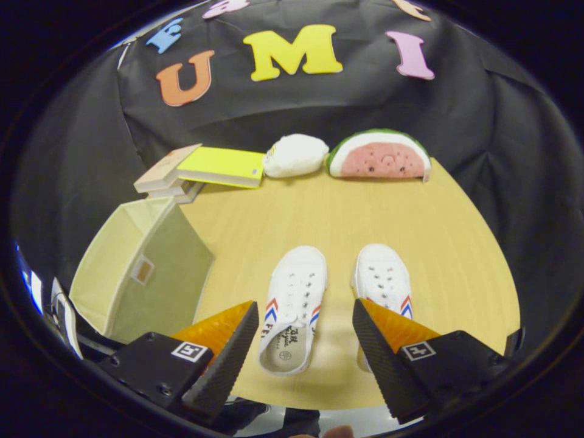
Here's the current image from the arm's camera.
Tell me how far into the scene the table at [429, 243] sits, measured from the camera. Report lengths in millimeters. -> 288
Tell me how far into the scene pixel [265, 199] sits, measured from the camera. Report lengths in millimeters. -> 487
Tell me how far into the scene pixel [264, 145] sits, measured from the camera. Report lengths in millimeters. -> 718
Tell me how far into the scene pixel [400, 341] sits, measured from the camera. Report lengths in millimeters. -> 71
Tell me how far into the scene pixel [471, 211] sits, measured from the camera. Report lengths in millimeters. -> 309
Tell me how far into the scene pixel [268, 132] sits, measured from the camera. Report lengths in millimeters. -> 679
